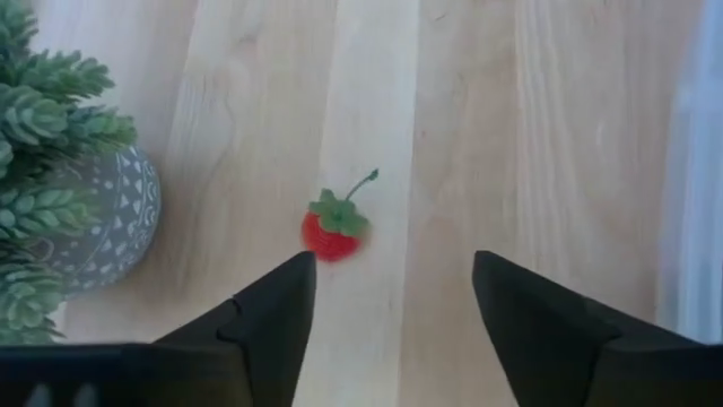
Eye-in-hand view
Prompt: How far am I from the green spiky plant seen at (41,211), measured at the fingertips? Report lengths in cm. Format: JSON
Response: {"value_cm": 11.4}

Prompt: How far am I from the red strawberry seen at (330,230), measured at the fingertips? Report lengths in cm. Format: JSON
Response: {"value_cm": 6.7}

